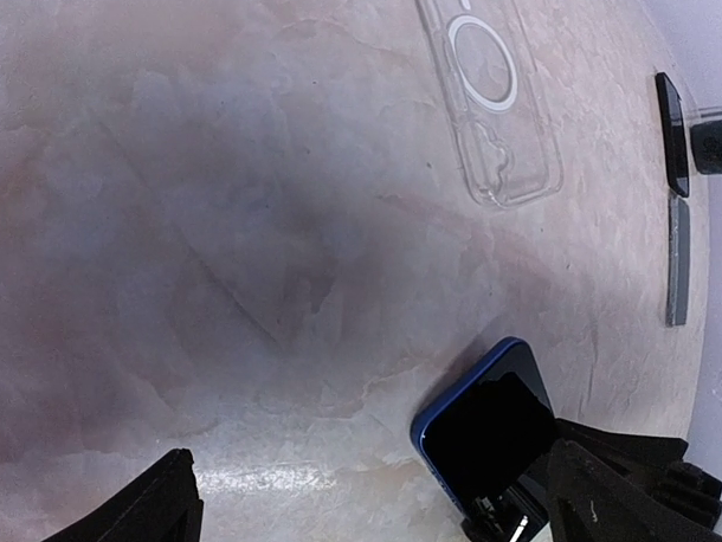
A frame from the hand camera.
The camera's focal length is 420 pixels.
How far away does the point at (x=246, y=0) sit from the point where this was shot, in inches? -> Maybe 4.9 inches.
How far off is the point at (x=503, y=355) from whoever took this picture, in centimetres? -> The depth is 18.7 centimetres.
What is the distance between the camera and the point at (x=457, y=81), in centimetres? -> The depth is 18.2 centimetres.
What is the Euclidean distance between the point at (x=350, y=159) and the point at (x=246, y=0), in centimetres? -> Estimated: 7.2 centimetres.
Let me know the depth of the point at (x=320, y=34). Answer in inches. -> Close to 5.6 inches.
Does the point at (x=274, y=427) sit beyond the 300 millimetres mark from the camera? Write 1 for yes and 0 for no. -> 0
